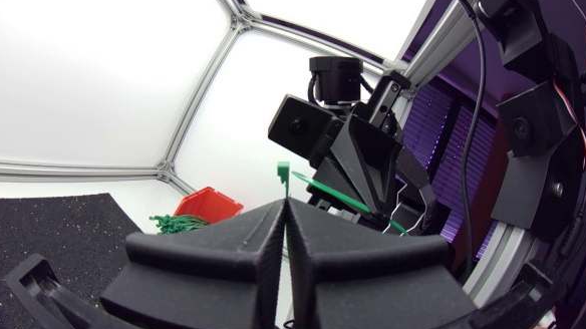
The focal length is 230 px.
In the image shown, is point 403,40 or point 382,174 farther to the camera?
point 403,40

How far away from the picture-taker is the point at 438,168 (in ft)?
7.246

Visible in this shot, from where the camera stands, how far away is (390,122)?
26.6 centimetres

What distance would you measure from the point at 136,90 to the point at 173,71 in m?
0.163

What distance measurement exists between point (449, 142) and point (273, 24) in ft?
7.753

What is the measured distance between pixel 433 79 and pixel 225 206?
2.719m

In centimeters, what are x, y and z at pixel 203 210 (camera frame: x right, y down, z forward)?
(-30.4, 16.1, 72.6)

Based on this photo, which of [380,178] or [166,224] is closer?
[380,178]

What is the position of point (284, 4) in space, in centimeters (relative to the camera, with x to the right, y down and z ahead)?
(-2.5, -53.2, 62.4)

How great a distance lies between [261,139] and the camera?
0.833 m

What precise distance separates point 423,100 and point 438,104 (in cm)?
21.9

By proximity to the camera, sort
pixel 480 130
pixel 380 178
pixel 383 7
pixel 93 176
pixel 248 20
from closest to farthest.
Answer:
1. pixel 380 178
2. pixel 383 7
3. pixel 93 176
4. pixel 248 20
5. pixel 480 130

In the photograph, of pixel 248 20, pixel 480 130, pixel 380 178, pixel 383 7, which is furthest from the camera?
pixel 480 130

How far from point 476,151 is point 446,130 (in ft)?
1.720

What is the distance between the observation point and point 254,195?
2.754ft

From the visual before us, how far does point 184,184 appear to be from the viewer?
864 millimetres

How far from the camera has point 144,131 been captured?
2.311ft

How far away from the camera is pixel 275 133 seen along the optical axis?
19.8 cm

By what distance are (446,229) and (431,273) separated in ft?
9.719

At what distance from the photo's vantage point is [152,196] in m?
0.687

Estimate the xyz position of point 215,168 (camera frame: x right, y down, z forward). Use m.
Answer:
(-0.307, 0.018, 0.866)

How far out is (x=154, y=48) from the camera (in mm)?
549

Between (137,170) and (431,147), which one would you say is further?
(431,147)
